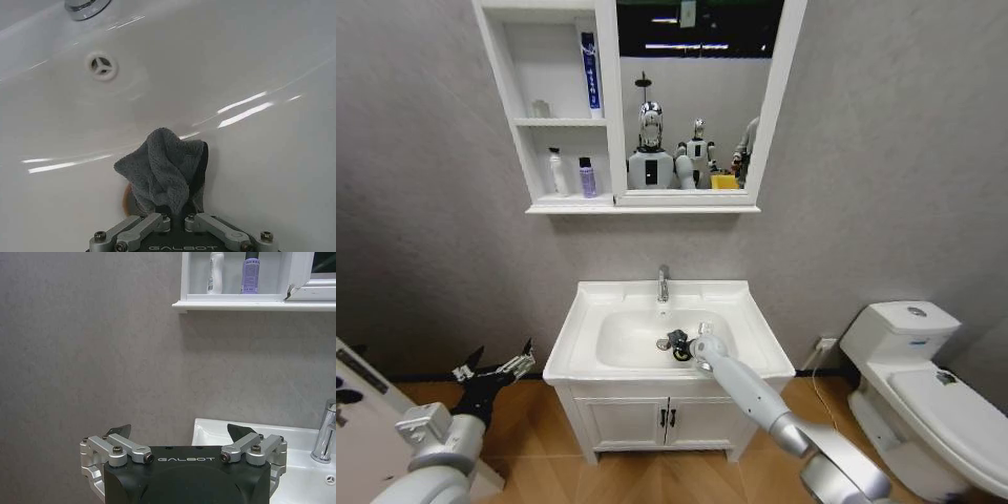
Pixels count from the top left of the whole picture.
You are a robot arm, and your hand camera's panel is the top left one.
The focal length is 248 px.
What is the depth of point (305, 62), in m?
0.19
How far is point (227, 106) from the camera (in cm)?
22.8
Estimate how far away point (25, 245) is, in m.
0.29
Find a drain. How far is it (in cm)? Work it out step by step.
Location: (100, 65)
Edge pixels: (94, 53), (111, 79)
Size in the image = sqrt((111 - 94)**2 + (79 - 53)**2) = 31 px
Physical size ~ 2.8 cm
Depth = focal length * physical size / size in the image = 248 * 2.8 / 31 = 22.4 cm
